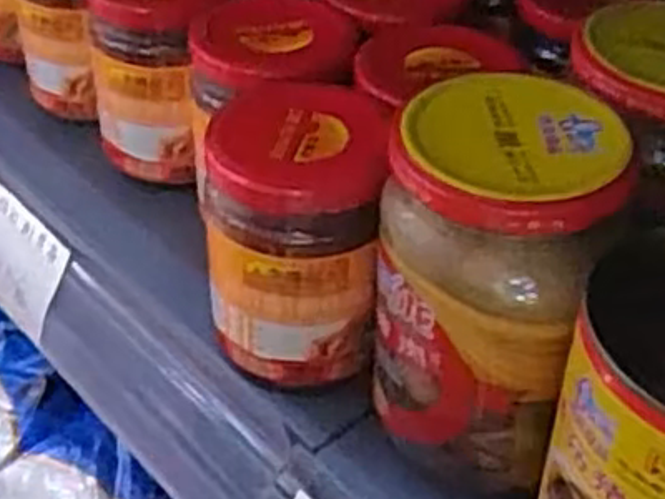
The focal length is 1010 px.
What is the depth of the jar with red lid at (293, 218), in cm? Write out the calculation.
Opposite edges: (303, 83), (285, 388)
Actual size ≈ 10.7 cm
Size in pixels = √((303 − 285)² + (388 − 83)²) = 306 px
Depth = focal length × actual size / size in pixels = 1010 × 10.7 / 306 = 35.3 cm
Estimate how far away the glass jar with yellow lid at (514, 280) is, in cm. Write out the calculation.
Opposite edges: (543, 75), (414, 459)
Actual size ≈ 12.7 cm
Size in pixels = √((543 − 414)² + (459 − 75)²) = 405 px
Depth = focal length × actual size / size in pixels = 1010 × 12.7 / 405 = 31.7 cm
